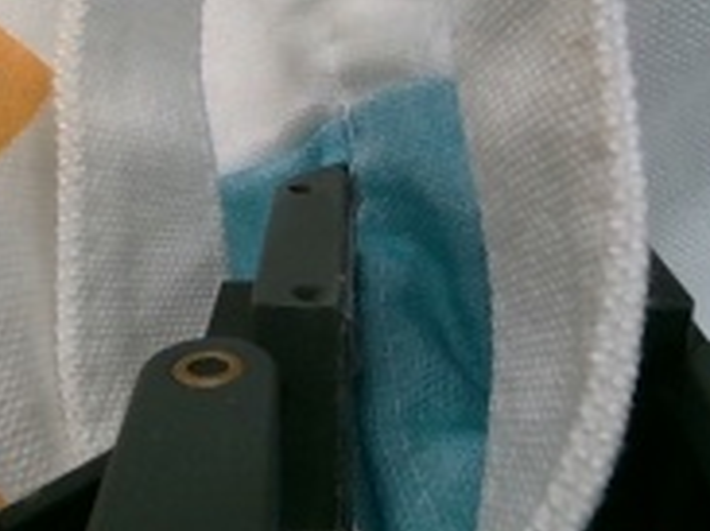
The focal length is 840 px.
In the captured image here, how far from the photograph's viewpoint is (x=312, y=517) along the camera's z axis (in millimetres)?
85

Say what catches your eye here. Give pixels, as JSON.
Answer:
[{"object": "white strap", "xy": [533, 56]}]

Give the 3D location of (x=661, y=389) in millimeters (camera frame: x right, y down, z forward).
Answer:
(29, 12, 81)

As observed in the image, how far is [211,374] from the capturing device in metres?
0.08

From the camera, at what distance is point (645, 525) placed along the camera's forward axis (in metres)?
0.08

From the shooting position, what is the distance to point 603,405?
0.254 ft

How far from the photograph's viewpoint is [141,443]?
0.07 meters

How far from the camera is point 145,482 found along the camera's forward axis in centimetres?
6.3

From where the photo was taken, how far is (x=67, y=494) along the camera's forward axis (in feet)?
0.23

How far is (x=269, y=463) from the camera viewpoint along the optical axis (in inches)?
2.54
